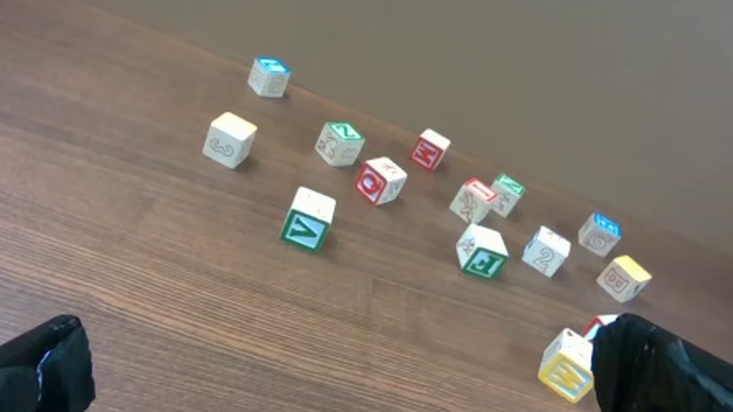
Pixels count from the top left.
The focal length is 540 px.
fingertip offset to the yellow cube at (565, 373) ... 145mm to the right, then 219mm down, then 188mm forward.
